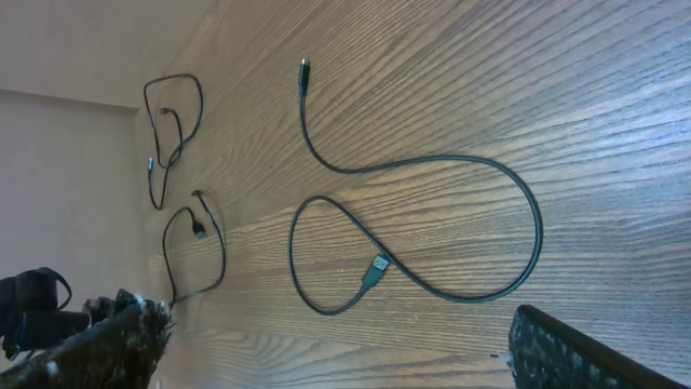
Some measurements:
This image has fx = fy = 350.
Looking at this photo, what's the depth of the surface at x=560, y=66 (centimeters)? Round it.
The camera is 23 cm from the surface at x=560, y=66.

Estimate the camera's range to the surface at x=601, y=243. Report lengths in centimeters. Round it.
Depth: 22 cm.

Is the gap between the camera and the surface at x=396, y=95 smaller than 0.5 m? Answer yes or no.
yes

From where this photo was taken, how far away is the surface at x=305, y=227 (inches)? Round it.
About 17 in from the camera.

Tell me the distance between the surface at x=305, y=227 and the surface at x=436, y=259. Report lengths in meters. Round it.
About 0.18 m.

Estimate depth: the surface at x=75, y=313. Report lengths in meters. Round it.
0.54 m from the camera.

